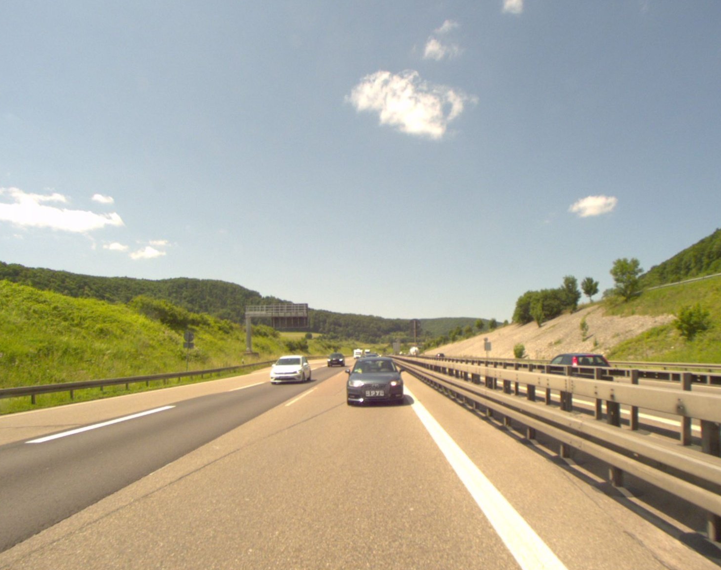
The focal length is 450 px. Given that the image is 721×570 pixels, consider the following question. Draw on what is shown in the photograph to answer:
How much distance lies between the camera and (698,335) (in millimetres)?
34275

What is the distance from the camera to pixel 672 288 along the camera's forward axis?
54681 millimetres

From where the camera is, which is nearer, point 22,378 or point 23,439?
point 23,439

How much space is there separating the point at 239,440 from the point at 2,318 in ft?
77.0

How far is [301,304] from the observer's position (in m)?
66.0

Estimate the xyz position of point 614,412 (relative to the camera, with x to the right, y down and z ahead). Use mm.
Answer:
(2419, 1215, 4052)

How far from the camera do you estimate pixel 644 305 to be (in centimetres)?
5491

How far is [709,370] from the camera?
81.4 feet

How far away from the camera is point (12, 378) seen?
733 inches

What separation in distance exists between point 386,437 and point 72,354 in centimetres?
2357

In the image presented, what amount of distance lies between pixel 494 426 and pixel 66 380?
69.2 feet

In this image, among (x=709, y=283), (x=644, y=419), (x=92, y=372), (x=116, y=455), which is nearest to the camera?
(x=644, y=419)

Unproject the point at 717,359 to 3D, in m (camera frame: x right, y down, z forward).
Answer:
(23.75, 4.96, 28.63)

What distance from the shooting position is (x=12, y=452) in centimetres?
826

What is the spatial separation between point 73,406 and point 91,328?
18516 millimetres

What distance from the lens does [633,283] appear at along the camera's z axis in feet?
200

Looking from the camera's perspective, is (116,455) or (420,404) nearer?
(116,455)

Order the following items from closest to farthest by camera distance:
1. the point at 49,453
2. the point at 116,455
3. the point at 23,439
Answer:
the point at 116,455
the point at 49,453
the point at 23,439

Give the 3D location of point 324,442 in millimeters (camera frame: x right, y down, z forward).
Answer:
(-680, 2965, 8052)

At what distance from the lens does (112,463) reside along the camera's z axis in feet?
22.9

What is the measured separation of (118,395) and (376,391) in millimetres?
13179

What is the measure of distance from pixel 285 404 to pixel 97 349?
1933 centimetres

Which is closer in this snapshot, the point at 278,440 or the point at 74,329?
the point at 278,440
